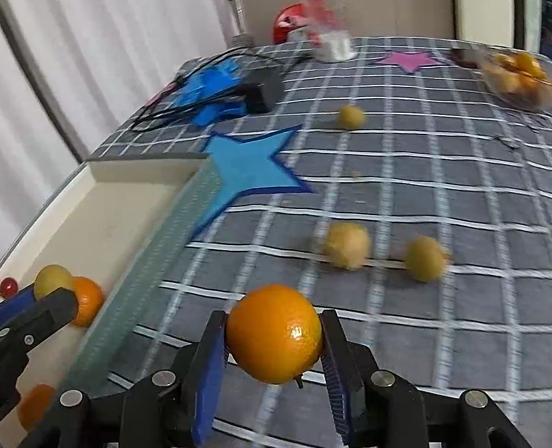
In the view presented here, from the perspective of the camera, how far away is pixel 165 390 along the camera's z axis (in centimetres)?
7.1

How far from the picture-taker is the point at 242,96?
0.36 meters

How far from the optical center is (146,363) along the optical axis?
175 millimetres

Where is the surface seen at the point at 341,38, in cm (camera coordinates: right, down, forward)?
(10.3, -29.4, 42.9)

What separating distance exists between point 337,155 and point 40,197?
70.6 centimetres

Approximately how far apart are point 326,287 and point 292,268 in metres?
0.03

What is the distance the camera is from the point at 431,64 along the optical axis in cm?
38.5

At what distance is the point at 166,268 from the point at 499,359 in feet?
0.74

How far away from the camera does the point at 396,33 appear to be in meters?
1.26

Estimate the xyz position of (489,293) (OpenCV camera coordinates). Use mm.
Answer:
(126, 40, 152)

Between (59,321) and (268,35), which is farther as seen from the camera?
(268,35)

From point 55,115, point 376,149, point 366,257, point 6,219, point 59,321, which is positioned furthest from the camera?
point 55,115

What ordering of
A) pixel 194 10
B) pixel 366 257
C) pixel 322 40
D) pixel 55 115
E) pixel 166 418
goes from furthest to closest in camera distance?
pixel 194 10 → pixel 55 115 → pixel 322 40 → pixel 366 257 → pixel 166 418

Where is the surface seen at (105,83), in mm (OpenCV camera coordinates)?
(-487, -410, 745)

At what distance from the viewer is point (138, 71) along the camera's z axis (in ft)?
2.80

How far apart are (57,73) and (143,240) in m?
0.68

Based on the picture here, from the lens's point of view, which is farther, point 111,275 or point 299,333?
point 111,275

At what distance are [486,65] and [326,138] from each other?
0.777 feet

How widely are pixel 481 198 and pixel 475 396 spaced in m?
0.18

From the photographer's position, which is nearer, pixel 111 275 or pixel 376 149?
pixel 111 275

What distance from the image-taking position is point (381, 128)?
0.29m

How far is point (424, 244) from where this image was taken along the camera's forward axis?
162mm

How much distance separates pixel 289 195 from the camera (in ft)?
0.82
